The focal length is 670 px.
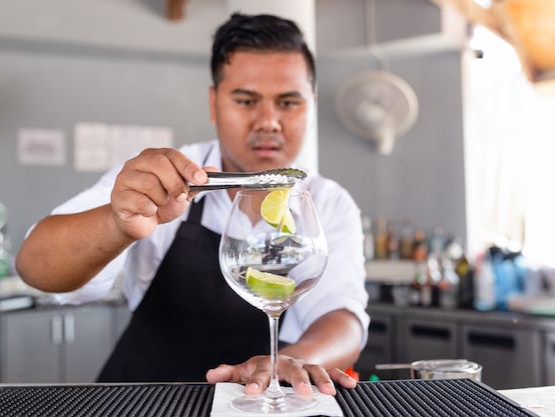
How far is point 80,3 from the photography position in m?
4.50

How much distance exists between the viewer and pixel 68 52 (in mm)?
4739

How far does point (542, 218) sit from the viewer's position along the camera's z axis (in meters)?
4.77

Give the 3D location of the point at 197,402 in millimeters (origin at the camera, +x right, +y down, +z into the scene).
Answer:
(-101, 243, 835)

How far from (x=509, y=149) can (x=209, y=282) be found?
404 centimetres

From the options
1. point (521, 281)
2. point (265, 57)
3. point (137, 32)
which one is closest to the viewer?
point (265, 57)

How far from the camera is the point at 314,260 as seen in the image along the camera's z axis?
827mm

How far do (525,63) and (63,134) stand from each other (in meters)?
3.26

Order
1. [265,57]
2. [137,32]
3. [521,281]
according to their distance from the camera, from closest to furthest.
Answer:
[265,57] < [521,281] < [137,32]

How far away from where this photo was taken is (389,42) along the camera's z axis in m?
5.02

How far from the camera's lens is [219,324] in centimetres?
155

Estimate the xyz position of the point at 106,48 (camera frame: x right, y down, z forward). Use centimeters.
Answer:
(-120, -112, 467)

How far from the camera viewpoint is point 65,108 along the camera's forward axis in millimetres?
4770

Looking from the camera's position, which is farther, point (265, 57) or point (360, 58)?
point (360, 58)

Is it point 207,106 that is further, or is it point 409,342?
point 207,106

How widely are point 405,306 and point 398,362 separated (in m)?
0.34

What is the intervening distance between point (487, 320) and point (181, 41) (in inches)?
113

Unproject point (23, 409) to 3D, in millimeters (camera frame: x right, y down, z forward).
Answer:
(-313, 247, 815)

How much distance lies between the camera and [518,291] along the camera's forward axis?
3.80 metres

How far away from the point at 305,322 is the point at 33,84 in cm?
378

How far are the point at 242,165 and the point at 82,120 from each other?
3.55 m

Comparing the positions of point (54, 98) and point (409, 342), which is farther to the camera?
point (54, 98)

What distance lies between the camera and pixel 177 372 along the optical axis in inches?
60.4
